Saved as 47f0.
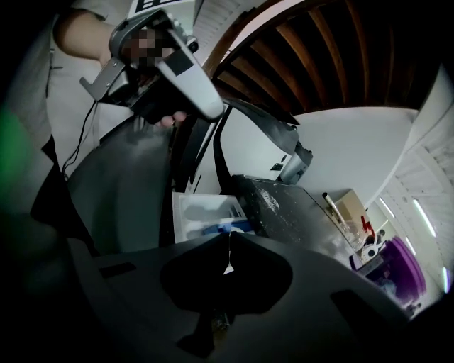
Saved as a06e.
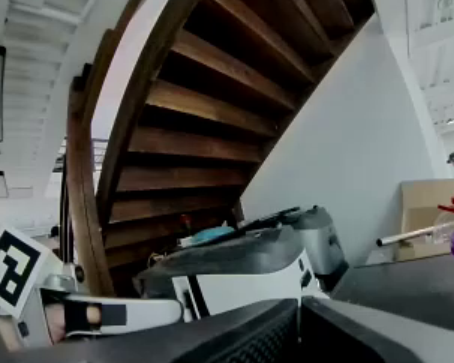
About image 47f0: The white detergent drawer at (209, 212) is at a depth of 267 mm.
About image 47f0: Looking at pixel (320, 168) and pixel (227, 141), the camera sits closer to pixel (227, 141).
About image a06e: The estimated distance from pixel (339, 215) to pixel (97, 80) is 1914 mm.
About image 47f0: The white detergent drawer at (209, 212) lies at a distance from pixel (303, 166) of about 1136 mm.
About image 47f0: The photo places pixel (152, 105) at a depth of 103 mm.
